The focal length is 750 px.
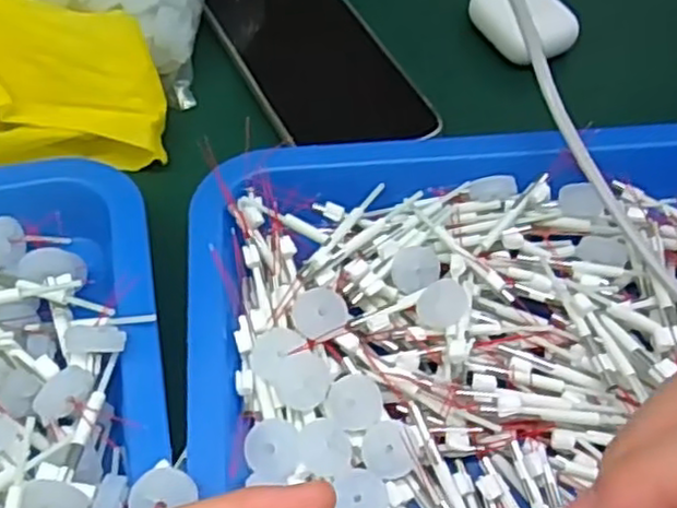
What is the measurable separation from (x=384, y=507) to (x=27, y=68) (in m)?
0.258

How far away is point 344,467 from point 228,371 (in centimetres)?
5.5

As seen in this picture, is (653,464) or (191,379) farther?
(191,379)

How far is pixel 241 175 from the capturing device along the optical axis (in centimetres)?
32.8

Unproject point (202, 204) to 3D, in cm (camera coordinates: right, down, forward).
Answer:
(-5.7, -2.1, 32.3)

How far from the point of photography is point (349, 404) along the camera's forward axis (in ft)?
0.920

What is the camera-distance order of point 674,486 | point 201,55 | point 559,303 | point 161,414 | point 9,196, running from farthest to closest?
point 201,55 → point 9,196 → point 559,303 → point 161,414 → point 674,486

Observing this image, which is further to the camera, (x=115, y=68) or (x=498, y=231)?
(x=115, y=68)

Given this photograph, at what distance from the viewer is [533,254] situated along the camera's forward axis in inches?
12.61

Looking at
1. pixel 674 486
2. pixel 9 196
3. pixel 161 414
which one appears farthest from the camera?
pixel 9 196

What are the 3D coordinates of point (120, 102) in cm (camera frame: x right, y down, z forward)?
(-10.2, -7.1, 36.3)

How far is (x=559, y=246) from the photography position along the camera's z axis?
0.335 m

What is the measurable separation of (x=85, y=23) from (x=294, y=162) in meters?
0.121

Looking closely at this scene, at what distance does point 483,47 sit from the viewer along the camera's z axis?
0.430 m

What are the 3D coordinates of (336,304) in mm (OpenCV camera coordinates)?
(-1, 20, 298)

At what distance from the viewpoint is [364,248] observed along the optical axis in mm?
316

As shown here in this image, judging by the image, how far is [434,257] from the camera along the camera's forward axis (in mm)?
313

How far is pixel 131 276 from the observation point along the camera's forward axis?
11.97 inches

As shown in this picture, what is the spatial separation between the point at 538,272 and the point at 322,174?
0.340ft

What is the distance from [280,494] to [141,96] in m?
0.249

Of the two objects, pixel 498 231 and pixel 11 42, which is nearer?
pixel 498 231

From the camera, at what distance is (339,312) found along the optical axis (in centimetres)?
29.7

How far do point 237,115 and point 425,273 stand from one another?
0.162 meters
